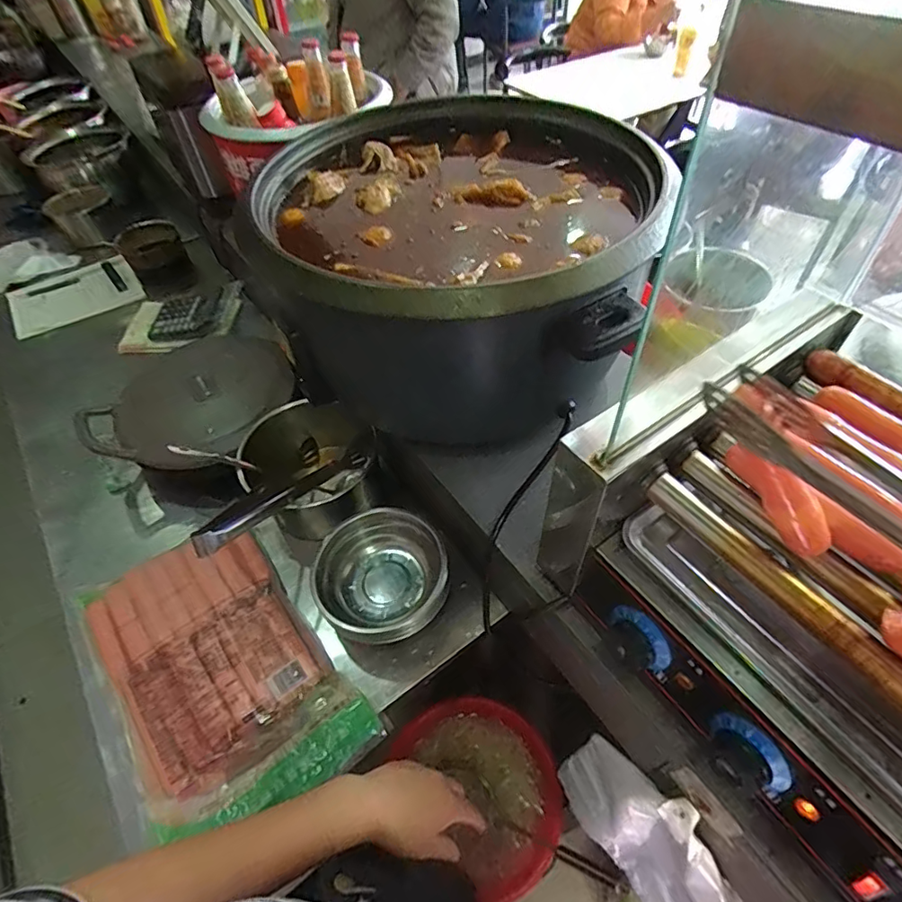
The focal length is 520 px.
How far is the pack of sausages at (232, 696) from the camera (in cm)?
62.7
